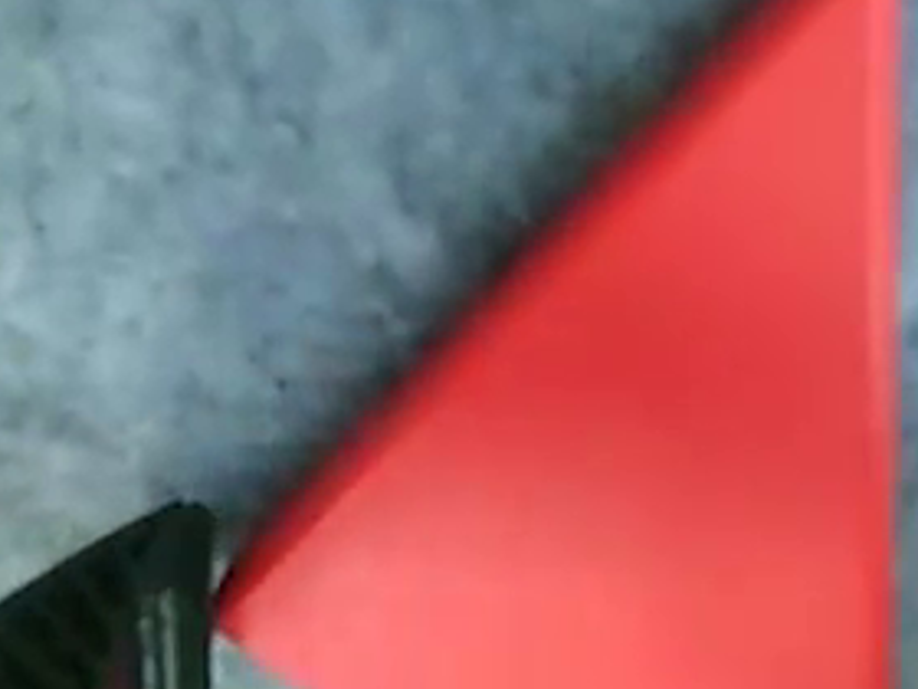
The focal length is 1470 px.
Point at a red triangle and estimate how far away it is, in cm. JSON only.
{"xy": [581, 582], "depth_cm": 9.8}
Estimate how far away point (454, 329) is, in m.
0.098
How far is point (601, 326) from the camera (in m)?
0.089
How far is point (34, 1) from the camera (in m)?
0.096
